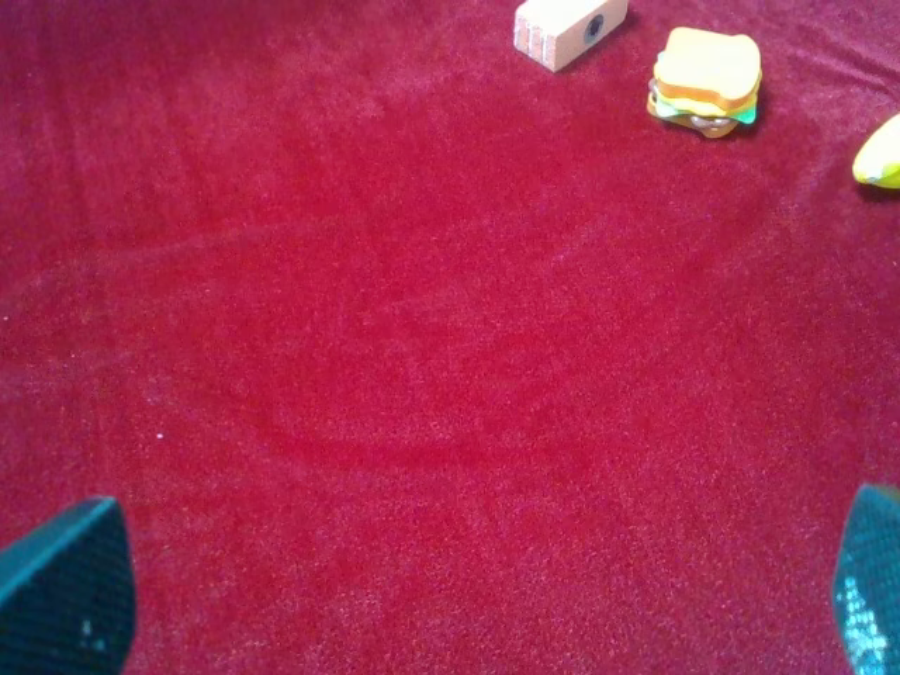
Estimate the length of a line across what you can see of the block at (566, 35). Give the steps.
True span ≈ 5.7 cm
Endpoints: (513, 35), (606, 35)
Span in pixels = 606 - 513 = 93 px
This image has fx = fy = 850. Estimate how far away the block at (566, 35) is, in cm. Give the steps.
Distance from the camera = focal length · true span / span in pixels = 850 · 5.7 / 93 = 52.1 cm
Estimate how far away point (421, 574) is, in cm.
36.0
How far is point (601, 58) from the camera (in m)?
0.512
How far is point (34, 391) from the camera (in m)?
0.407
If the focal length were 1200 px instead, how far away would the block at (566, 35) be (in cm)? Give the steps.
Distance from the camera = focal length · true span / span in pixels = 1200 · 5.7 / 93 = 73.5 cm
